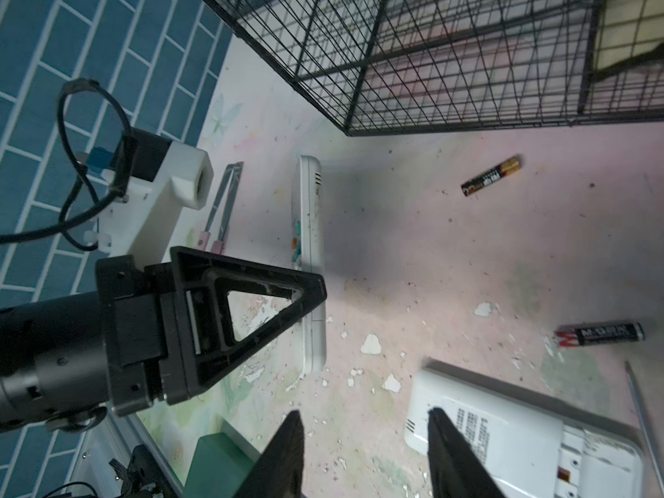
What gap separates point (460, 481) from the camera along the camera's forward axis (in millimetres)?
58

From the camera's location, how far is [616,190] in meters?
0.17

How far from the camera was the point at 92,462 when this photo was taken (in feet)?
1.79

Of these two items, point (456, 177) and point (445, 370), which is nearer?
point (445, 370)

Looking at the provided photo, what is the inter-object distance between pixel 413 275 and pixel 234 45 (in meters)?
0.58

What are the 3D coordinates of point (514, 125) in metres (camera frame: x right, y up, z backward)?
(0.146, 0.093, -0.217)

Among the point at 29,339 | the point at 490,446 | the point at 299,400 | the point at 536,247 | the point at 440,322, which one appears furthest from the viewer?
the point at 299,400

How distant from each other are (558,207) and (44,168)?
0.68m

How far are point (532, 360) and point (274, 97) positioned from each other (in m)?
0.46

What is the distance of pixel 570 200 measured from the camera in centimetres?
18.3

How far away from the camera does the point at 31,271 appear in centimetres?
50.4

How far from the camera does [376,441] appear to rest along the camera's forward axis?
228 millimetres

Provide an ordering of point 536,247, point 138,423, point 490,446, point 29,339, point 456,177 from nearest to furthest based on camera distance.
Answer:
point 29,339, point 490,446, point 536,247, point 456,177, point 138,423

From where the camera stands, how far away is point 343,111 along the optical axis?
0.35m

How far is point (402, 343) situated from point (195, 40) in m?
0.69

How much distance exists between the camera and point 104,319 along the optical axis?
0.13 metres

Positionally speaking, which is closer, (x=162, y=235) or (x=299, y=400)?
(x=162, y=235)

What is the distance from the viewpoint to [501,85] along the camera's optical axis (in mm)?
231

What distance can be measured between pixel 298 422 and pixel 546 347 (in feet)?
0.57

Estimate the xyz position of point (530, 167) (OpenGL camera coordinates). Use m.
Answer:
(0.152, 0.058, -0.204)

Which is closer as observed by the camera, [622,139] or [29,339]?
[29,339]

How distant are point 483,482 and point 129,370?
0.444ft

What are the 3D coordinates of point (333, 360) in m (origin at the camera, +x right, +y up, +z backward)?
(0.002, -0.103, -0.274)
